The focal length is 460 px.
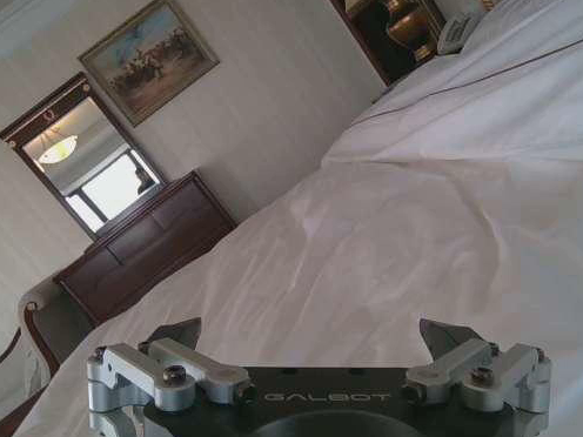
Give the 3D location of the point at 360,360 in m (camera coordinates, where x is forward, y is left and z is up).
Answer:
(0.456, -0.068, -0.141)

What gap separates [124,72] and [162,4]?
21.68 inches

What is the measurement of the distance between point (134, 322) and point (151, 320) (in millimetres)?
157

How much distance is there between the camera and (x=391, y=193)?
789mm

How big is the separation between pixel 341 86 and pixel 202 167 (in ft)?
3.964

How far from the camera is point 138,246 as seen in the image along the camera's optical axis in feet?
9.737

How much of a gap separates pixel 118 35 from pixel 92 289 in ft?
5.778

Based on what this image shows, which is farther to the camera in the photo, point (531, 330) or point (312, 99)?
point (312, 99)

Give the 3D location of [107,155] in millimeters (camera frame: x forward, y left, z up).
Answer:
(3293, 1318, 451)

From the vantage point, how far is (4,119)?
316.5 centimetres

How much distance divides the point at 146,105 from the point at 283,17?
3.895ft

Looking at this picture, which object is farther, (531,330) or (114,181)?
(114,181)

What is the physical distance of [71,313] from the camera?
3063 millimetres

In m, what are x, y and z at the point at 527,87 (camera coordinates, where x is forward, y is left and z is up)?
(0.574, -0.295, 0.164)

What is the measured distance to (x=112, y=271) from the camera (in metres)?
2.969

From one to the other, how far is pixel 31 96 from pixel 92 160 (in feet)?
1.924

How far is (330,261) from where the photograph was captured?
0.702m

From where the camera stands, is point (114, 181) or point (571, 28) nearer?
point (571, 28)

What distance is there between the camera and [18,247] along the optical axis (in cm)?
328.4

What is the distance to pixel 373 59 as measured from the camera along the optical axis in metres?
3.404

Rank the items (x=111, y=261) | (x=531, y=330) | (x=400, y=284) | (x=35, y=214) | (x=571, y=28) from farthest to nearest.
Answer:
(x=35, y=214)
(x=111, y=261)
(x=571, y=28)
(x=400, y=284)
(x=531, y=330)

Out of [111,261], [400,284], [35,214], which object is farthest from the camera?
[35,214]

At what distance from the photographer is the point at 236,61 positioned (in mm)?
3359
